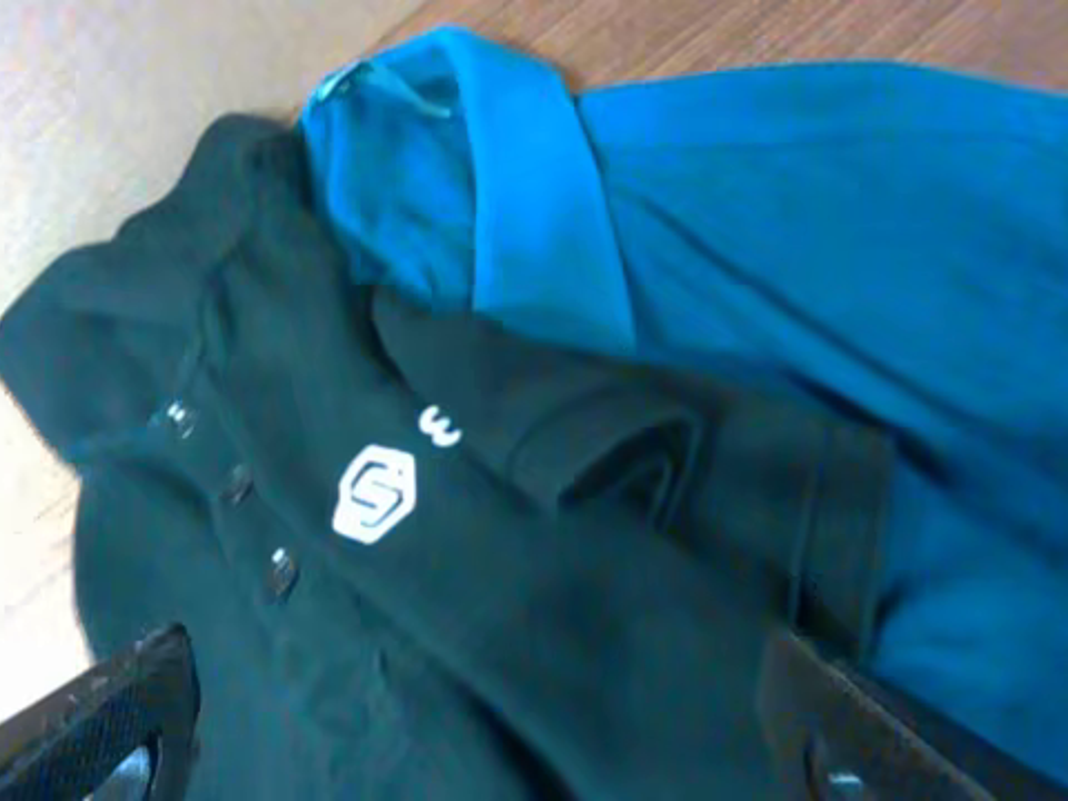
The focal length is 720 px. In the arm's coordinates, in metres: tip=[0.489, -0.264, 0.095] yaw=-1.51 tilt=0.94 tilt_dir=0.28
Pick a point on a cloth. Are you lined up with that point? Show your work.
Cloth: pixel (392, 497)
Spot straight below the gripper: (576, 700)
Error right in the image ≈ -0.043 m
Error up in the image ≈ 0.048 m
Image right, in the arm's axes = (cos(yaw), sin(yaw)) = (cos(-1.51), sin(-1.51)) = (0.061, -0.998)
Image up, in the arm's axes = (-sin(yaw), cos(yaw)) = (0.998, 0.061)
Move = error right · image right + error up · image up = -0.043 · (0.061, -0.998) + 0.048 · (0.998, 0.061) = (0.045, 0.046) m
New position = tip + move = (0.489, -0.264) + (0.045, 0.046) = (0.534, -0.218) m
Distance to move = √(0.045² + 0.046²) = 0.064 m
Lined up (within 0.02 m)? 0.064 ≥ 0.02, so no
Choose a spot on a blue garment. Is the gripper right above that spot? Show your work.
Blue garment: pixel (906, 241)
Spot straight below the gripper: (576, 700)
Error right in the image ≈ 0.093 m
Error up in the image ≈ 0.121 m
Image right, in the arm's axes = (cos(yaw), sin(yaw)) = (cos(-1.51), sin(-1.51)) = (0.061, -0.998)
Image up, in the arm's axes = (-sin(yaw), cos(yaw)) = (0.998, 0.061)
Move = error right · image right + error up · image up = 0.093 · (0.061, -0.998) + 0.121 · (0.998, 0.061) = (0.126, -0.085) m
New position = tip + move = (0.489, -0.264) + (0.126, -0.085) = (0.615, -0.349) m
Distance to move = √(0.126² + (-0.085)²) = 0.152 m
Lined up (within 0.02 m)? 0.152 ≥ 0.02, so no
